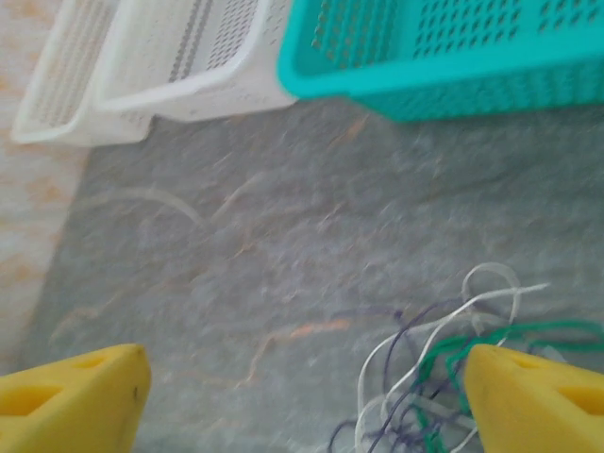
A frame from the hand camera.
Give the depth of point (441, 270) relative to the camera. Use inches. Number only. 9.8
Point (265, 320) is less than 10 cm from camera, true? No
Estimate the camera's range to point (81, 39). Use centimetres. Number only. 63.7
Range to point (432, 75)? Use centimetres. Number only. 17.6
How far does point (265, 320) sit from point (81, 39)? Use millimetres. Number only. 626
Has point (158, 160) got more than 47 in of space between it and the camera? No
